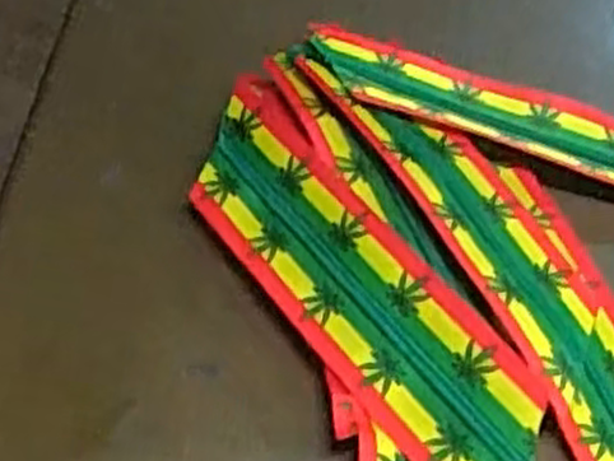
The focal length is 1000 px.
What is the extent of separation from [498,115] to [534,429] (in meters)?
0.15

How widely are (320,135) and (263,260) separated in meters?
0.05

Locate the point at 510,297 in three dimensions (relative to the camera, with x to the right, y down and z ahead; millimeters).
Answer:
(66, 22, 321)

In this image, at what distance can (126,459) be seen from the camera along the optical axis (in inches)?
12.24

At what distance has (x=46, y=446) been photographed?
317mm

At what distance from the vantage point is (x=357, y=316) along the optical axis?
0.32 meters

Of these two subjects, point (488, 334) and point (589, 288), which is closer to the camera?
point (488, 334)

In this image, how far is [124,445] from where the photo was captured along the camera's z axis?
1.038 ft

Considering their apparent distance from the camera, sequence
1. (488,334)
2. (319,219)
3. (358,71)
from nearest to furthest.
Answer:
(488,334), (319,219), (358,71)

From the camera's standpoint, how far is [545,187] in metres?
0.38

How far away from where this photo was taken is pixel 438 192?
1.143 feet

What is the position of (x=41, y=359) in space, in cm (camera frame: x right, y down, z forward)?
(-8.9, 4.3, 34.1)

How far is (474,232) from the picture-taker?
0.34 meters

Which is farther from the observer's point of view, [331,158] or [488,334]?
[331,158]

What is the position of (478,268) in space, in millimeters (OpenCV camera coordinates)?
(56, 12, 326)

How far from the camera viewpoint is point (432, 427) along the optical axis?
0.976 ft

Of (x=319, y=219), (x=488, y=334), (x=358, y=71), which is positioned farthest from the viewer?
(x=358, y=71)

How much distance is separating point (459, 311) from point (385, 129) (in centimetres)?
8.4

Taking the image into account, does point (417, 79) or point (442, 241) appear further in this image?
point (417, 79)

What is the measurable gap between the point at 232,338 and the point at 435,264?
0.07m

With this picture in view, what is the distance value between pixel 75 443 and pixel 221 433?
0.05m

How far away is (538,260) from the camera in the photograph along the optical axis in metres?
0.34

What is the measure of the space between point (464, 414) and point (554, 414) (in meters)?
0.03
